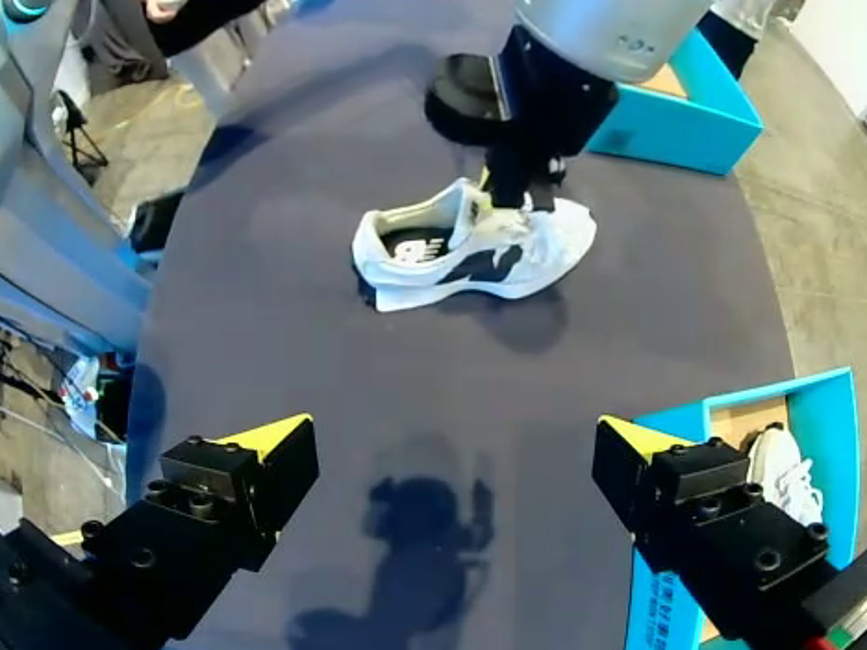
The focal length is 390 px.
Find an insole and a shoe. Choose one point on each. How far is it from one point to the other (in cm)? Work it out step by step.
Insole: pixel (417, 243), depth ≈ 43.9 cm
Shoe: pixel (502, 262), depth ≈ 42.0 cm
Offset in the image plane ≈ 9.7 cm
Depth offset = 43.9 − 42.0 = 1.9 cm
Total distance = √(offset in the image plane² + depth offset²) = √(9.7² + 1.9²) = 9.9 cm
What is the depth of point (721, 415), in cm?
40.9
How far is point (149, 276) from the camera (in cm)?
73.4
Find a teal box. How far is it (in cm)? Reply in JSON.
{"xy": [701, 132], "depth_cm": 50.2}
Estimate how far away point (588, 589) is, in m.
0.324
